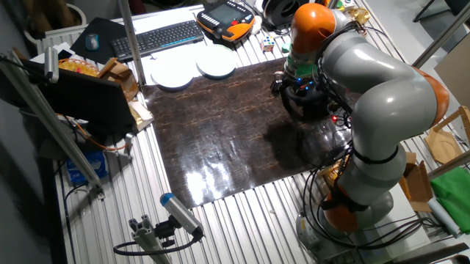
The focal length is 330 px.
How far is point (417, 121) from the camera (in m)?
0.702
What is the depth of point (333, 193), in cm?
96.3
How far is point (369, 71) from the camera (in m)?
0.811
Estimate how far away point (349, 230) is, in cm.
96.4
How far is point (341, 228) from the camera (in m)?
0.964
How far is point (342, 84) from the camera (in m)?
0.861
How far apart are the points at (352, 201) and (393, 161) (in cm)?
17.5
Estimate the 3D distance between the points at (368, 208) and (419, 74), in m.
0.378
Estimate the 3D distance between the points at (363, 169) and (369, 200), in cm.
10.3
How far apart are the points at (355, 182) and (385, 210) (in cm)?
17.2
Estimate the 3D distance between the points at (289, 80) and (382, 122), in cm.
55.1
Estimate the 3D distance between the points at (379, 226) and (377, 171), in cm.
25.2
